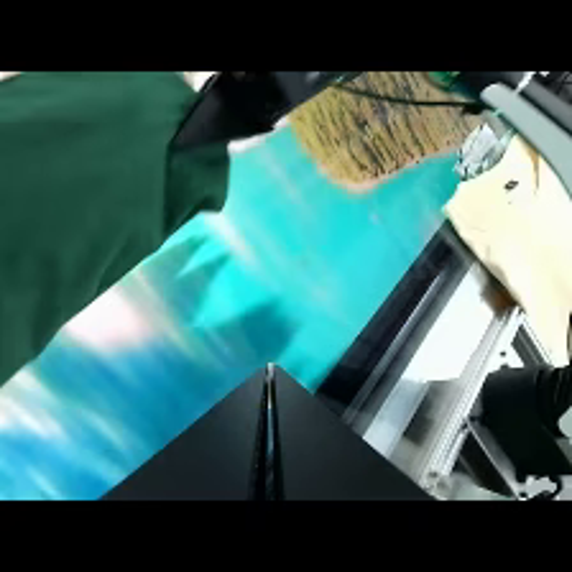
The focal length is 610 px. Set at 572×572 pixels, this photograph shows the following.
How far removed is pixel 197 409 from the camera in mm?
568

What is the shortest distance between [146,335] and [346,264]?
28.6 centimetres

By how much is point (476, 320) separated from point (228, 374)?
42.6 centimetres

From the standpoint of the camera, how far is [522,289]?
2.960 feet

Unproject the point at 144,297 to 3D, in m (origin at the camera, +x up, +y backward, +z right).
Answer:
(-0.002, -0.563, -0.111)

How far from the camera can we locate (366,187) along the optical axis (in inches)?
31.48

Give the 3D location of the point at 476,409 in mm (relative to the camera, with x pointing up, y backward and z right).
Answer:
(-144, -765, 263)

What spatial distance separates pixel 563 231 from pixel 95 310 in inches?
27.86

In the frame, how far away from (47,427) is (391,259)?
1.587 ft

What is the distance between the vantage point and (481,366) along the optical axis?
81.6 cm

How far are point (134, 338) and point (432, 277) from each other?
1.504 feet

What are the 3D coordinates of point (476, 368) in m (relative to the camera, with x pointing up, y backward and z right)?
(-0.098, -0.813, 0.280)

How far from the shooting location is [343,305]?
28.40 inches

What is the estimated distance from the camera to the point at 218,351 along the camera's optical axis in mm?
598

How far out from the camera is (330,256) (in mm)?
728

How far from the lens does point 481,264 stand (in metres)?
0.90

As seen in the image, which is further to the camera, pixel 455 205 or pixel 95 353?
pixel 455 205

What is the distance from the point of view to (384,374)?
0.74m

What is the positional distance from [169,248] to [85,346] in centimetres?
13.0

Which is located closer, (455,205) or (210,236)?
(210,236)

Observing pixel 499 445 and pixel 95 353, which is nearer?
pixel 95 353
